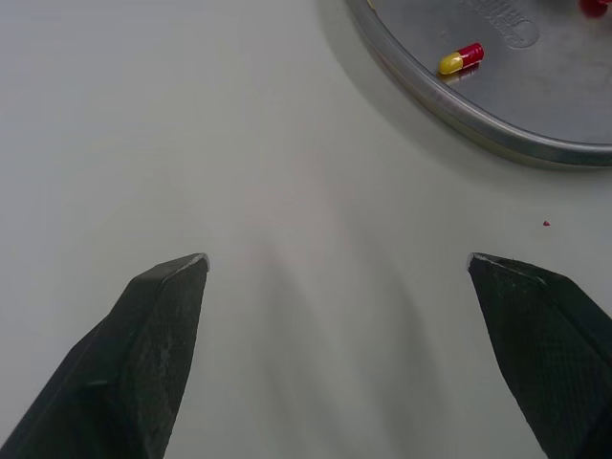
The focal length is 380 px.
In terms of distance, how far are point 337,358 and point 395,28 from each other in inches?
5.53

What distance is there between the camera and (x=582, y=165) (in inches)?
5.09

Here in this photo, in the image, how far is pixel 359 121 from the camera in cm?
15.3

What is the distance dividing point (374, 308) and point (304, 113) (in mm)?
84

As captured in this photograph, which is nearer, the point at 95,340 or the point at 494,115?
the point at 95,340

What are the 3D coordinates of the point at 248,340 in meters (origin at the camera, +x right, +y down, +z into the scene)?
(-0.021, 0.040, 0.133)

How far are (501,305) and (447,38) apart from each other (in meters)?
0.125

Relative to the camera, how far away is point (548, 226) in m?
0.130

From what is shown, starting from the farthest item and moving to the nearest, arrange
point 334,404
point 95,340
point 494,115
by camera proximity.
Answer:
point 494,115 > point 334,404 > point 95,340

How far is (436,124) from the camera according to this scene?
14.7cm

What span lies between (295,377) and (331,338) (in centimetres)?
1.7

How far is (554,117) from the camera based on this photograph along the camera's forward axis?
0.141 meters

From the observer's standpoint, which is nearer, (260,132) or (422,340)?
(422,340)

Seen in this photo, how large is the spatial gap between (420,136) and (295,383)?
4.04 inches

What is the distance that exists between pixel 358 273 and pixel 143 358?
0.086 m

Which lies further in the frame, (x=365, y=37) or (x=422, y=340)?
(x=365, y=37)

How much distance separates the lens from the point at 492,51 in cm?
15.5

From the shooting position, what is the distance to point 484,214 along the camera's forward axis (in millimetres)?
134

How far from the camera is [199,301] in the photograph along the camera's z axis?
0.096 meters

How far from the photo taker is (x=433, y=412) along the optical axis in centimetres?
11.8

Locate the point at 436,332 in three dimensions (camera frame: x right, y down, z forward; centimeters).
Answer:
(4.3, 3.5, 12.5)

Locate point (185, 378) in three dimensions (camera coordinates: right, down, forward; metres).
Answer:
(-0.027, 0.033, 0.082)

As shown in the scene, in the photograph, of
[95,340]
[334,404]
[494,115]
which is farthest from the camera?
[494,115]
